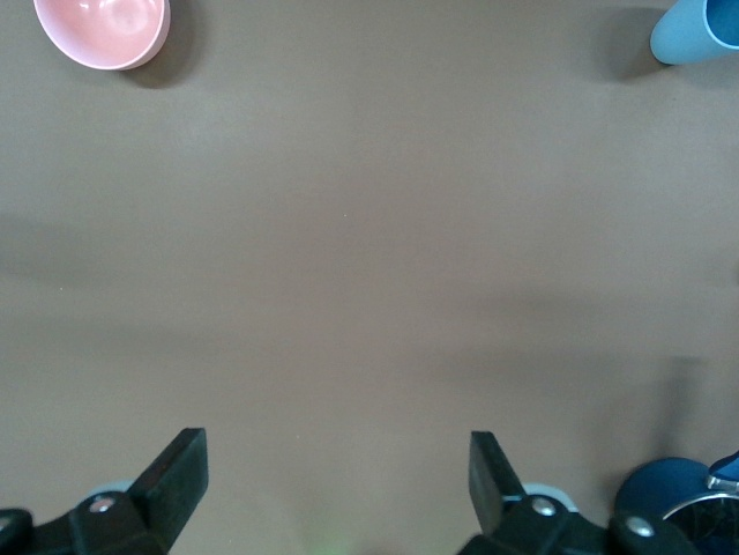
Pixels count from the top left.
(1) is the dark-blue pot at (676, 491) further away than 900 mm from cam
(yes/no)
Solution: no
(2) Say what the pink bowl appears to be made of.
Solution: It appears to be made of smooth, glossy plastic or glazed ceramic.
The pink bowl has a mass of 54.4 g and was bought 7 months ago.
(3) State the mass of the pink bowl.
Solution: The pink bowl has a mass of 54.4 g.
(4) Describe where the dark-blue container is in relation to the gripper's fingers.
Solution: The dark-blue container is next to the right-hand gripper finger, which partly blocks the view of it.
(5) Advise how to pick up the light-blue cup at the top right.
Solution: Grip it gently around its sides, and avoid squeezing hard in case it bends or slips.
